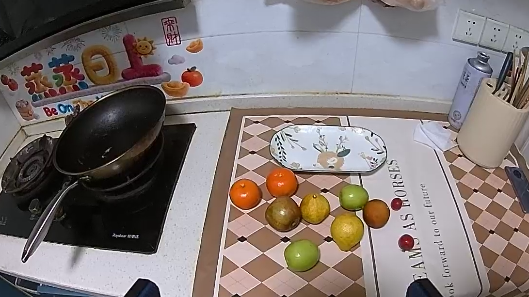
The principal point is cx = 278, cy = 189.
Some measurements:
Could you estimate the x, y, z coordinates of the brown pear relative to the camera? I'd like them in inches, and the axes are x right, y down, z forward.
(0.0, 1.4, 21.8)

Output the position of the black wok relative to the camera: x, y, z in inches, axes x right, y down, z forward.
(-18.3, -6.3, 27.5)

